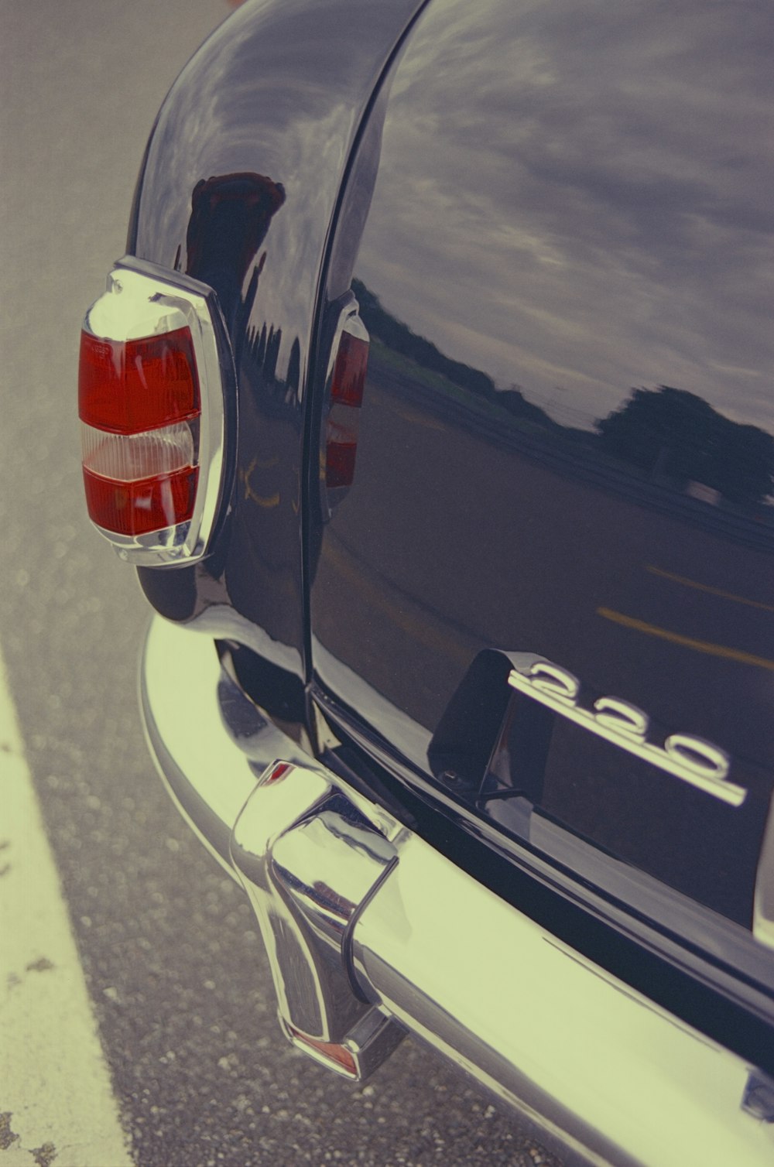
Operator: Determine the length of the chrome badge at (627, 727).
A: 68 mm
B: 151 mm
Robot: B
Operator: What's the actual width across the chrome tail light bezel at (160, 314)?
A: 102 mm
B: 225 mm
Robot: A
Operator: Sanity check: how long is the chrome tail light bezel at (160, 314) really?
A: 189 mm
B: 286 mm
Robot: A
